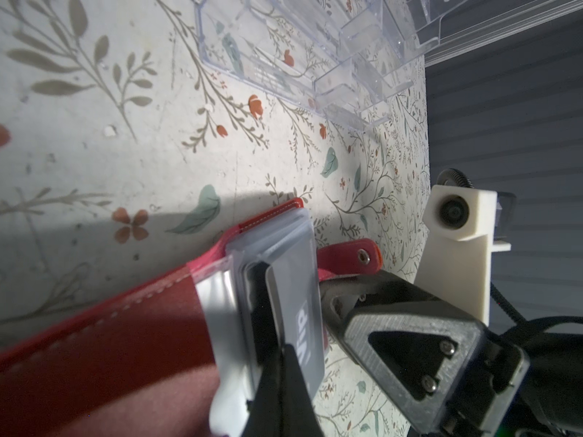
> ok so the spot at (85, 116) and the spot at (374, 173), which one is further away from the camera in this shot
The spot at (374, 173).
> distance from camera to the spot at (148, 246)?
3.4 inches.
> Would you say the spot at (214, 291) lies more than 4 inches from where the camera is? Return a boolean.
False
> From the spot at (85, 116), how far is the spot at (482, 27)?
33.7 inches.
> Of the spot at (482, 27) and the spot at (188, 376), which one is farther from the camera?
The spot at (482, 27).
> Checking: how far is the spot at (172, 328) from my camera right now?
2.9 inches.
